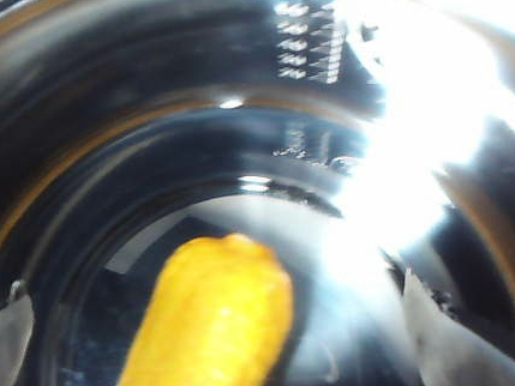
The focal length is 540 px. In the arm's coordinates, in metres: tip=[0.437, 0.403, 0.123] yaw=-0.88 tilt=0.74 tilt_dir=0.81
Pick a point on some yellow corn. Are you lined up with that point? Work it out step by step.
Yellow corn: pixel (202, 353)
Spot straight below the gripper: (225, 304)
Gap right in the image ≈ -0.007 m
Gap up in the image ≈ -0.013 m
Image right, in the arm's axes = (cos(yaw), sin(yaw)) = (cos(-0.88), sin(-0.88)) = (0.637, -0.771)
Image up, in the arm's axes = (-sin(yaw), cos(yaw)) = (0.771, 0.637)
Move = gap right * image right + gap up * image up = -0.007 * (0.637, -0.771) + (-0.013) * (0.771, 0.637) = (-0.014, -0.003) m
Target = tip + move = (0.437, 0.403) + (-0.014, -0.003) = (0.423, 0.400) m
Length of the move = sqrt((-0.014)^2 + (-0.003)^2) = 0.014 m
Lined up (within 0.02 m)? 0.014 < 0.02, so yes
